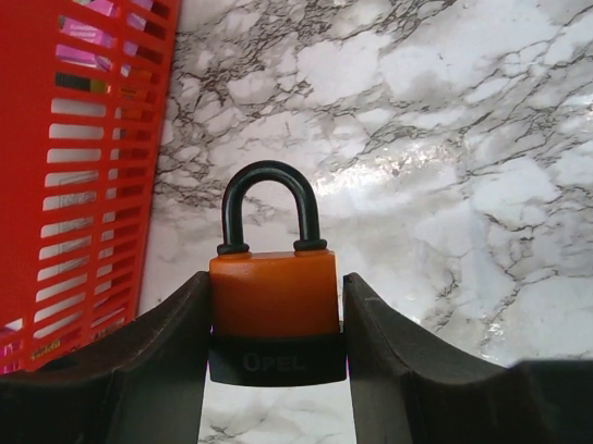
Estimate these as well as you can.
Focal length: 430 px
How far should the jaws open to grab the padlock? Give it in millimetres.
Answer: 40 millimeters
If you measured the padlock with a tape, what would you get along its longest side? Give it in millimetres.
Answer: 70 millimeters
